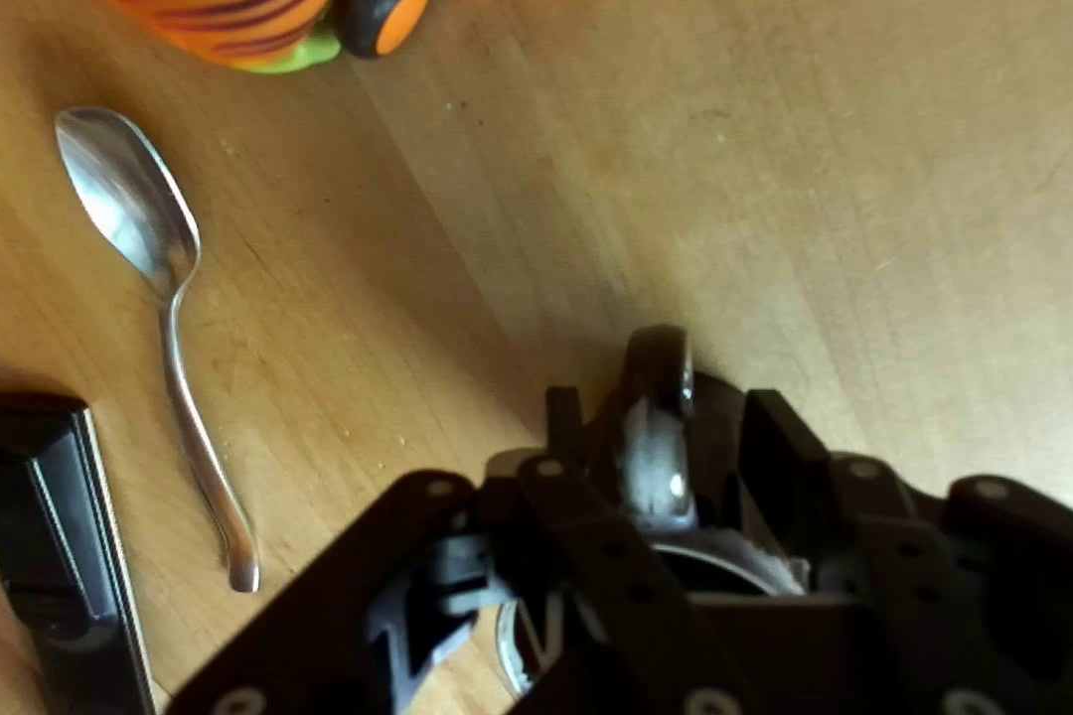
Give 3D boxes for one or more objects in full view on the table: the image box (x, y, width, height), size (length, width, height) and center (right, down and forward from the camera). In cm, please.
- silver metal spoon: [55, 107, 204, 485], [19.9, 3.4, 1.9], [-13.2, 1.2, 26.8] cm

